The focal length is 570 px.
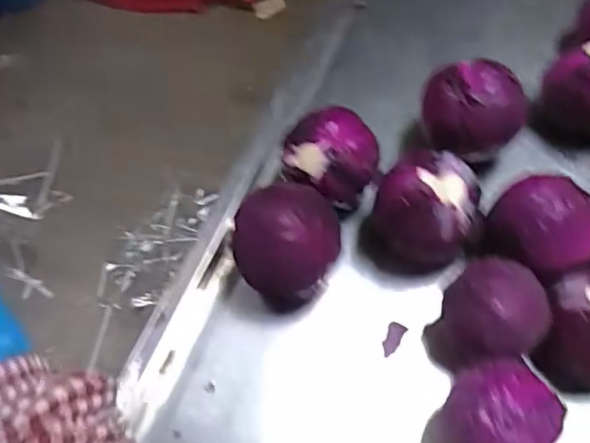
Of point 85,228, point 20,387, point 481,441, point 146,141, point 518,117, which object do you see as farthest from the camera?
point 146,141

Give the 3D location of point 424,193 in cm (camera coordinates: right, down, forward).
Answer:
(12.0, -2.6, 51.9)

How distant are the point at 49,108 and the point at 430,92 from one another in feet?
4.640

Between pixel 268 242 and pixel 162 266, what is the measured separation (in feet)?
3.245

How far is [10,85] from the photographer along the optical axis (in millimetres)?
1749

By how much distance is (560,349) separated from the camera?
0.526 meters

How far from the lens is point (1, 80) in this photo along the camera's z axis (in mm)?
1754

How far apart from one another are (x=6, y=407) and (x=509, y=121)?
50.8cm

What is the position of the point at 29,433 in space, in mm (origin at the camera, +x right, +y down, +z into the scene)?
(-140, 113, 321)

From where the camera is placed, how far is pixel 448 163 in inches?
21.06

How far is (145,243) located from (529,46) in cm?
100.8

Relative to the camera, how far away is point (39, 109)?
5.680ft

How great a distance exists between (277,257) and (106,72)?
1408mm

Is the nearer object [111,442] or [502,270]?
[111,442]

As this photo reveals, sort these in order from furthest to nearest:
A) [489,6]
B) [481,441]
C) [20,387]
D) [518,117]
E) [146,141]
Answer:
[146,141]
[489,6]
[518,117]
[481,441]
[20,387]

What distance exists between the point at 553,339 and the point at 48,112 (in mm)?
1597

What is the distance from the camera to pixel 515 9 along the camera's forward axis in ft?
2.507

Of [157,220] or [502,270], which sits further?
[157,220]

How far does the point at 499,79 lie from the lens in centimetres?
58.3

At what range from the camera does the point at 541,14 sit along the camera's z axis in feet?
2.638

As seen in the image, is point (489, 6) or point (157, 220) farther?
point (157, 220)

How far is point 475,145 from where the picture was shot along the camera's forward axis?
1.988 feet

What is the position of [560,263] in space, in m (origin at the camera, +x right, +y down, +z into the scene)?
(0.249, 0.040, 0.517)
